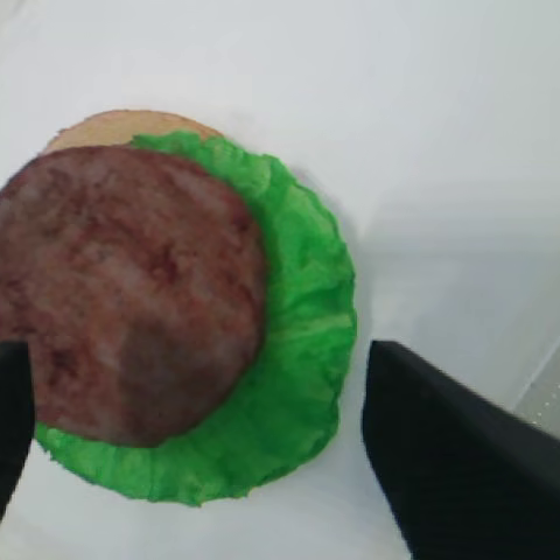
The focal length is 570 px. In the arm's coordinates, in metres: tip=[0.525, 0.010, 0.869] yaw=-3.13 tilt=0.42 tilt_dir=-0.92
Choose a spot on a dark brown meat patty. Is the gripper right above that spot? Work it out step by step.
Dark brown meat patty: at (117, 259)
Where the gripper would land: (226, 352)
Error right in the image ≈ -0.030 m
Error up in the image ≈ 0.024 m
Image right, in the arm's axes = (cos(yaw), sin(yaw)) = (cos(-3.13), sin(-3.13)) = (-1.000, -0.012)
Image up, in the arm's axes = (-sin(yaw), cos(yaw)) = (0.012, -1.000)
Move = error right * image right + error up * image up = -0.030 * (-1.000, -0.012) + 0.024 * (0.012, -1.000) = (0.030, -0.024) m
Target = tip + move = (0.525, 0.010) + (0.030, -0.024) = (0.555, -0.014) m
Length of the move = sqrt(0.030^2 + (-0.024)^2) = 0.038 m
Lined up (within 0.02 m)? 0.038 >= 0.02, so no
